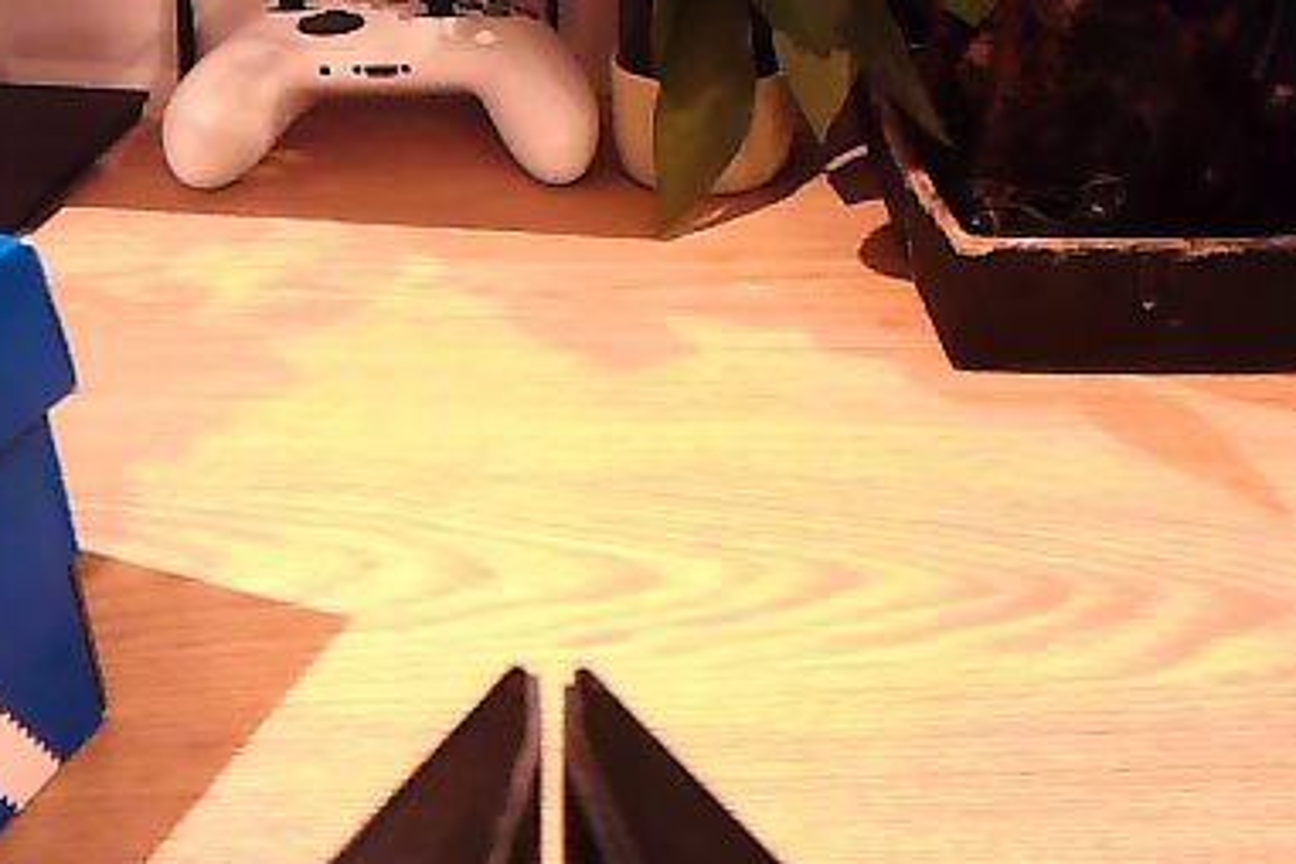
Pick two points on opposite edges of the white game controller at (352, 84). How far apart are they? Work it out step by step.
Actual size ~ 14.9 cm
Edge pixels: (177, 88), (585, 80)
Size in pixels = sqrt((585 - 177)**2 + (88 - 80)**2) = 408 px
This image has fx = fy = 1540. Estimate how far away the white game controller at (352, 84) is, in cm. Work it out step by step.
Depth = focal length * actual size / size in pixels = 1540 * 14.9 / 408 = 56.2 cm
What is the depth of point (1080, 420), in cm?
41.7
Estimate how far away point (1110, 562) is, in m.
0.363
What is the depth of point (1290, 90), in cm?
47.7
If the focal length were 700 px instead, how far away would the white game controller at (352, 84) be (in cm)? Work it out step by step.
Depth = focal length * actual size / size in pixels = 700 * 14.9 / 408 = 25.6 cm
